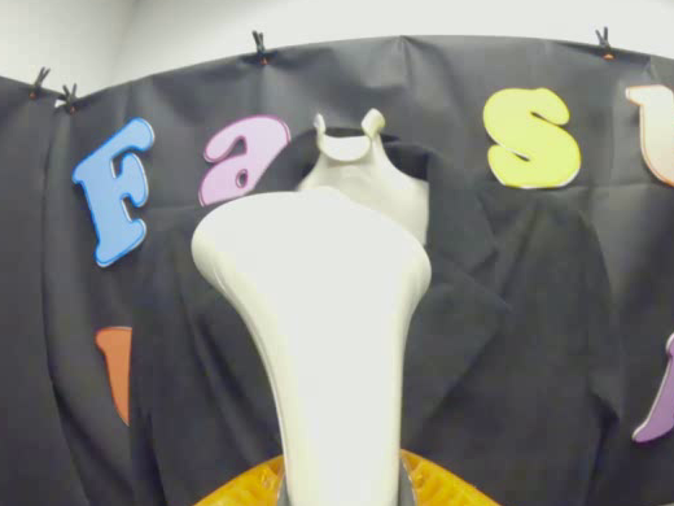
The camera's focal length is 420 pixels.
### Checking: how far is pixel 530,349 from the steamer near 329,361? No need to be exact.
0.20m

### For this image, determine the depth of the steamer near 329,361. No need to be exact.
0.11m

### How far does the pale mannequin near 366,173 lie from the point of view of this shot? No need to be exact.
0.28m

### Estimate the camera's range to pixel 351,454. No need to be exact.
0.10m

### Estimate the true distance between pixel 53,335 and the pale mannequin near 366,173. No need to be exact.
0.67m

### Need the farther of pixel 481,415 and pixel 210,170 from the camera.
pixel 210,170

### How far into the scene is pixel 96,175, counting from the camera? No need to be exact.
0.70m

